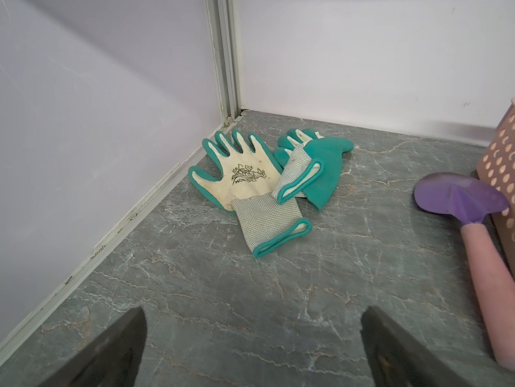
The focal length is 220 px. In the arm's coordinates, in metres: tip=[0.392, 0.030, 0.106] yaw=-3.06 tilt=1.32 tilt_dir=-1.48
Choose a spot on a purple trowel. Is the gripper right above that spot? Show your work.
Purple trowel: pixel (453, 194)
Where the gripper would land: (255, 378)
Error right in the image ≈ 0.210 m
Error up in the image ≈ 0.133 m
Image right, in the arm's axes = (cos(yaw), sin(yaw)) = (cos(-3.06), sin(-3.06)) = (-0.997, -0.082)
Image up, in the arm's axes = (-sin(yaw), cos(yaw)) = (0.082, -0.997)
Move = error right · image right + error up · image up = 0.210 · (-0.997, -0.082) + 0.133 · (0.082, -0.997) = (-0.198, -0.150) m
Goal = tip + move = (0.392, 0.030) + (-0.198, -0.150) = (0.194, -0.120) m
Length of the move = √((-0.198)² + (-0.150)²) = 0.248 m
Lined up (within 0.02 m)? 0.248 ≥ 0.02, so no
